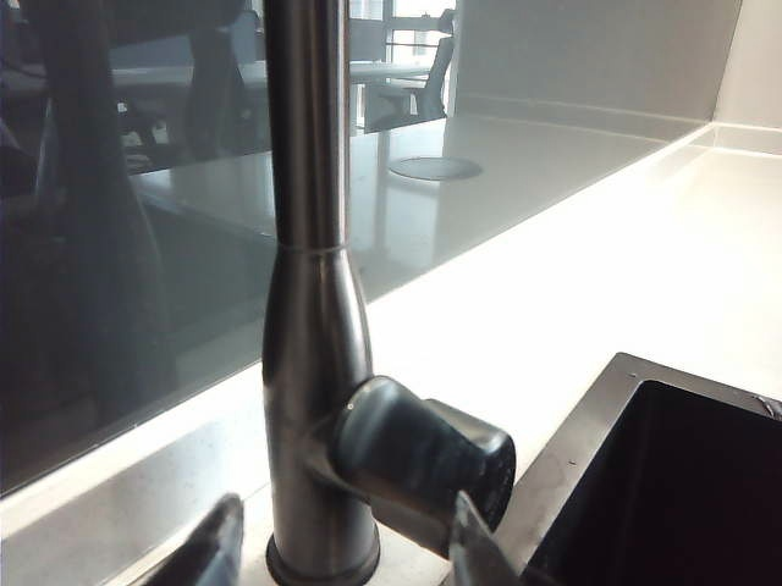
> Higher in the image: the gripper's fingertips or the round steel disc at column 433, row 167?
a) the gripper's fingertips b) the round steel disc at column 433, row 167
b
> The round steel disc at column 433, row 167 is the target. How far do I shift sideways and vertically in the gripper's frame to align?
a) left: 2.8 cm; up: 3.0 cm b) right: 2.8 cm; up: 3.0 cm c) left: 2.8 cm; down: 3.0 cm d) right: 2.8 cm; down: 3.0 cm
d
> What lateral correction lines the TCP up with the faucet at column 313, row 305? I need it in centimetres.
left: 2.0 cm
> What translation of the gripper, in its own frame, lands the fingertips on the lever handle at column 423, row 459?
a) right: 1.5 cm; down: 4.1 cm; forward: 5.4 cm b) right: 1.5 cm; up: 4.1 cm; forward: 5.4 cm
a
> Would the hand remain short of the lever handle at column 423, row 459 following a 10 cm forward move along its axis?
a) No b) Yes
a
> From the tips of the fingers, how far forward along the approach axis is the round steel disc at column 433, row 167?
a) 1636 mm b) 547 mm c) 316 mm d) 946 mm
c
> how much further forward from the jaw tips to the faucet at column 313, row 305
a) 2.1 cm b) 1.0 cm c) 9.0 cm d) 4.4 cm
c
